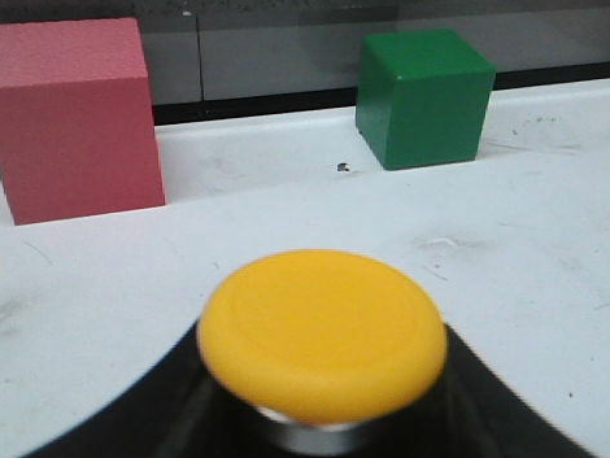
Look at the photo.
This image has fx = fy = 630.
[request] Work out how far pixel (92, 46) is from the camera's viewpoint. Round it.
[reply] Close to 25 centimetres.
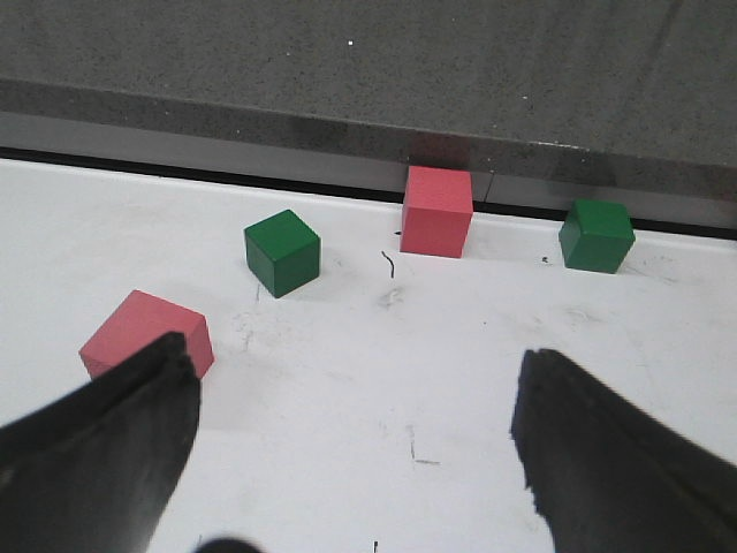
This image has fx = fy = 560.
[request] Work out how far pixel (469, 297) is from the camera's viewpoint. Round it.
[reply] Close to 51 centimetres.
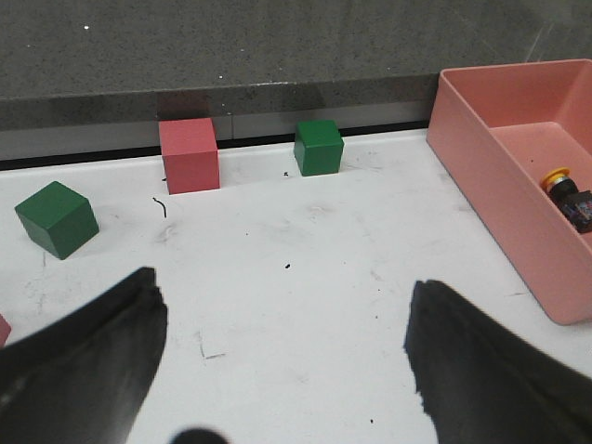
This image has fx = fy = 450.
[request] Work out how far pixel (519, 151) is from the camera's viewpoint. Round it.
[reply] Close to 62 centimetres.
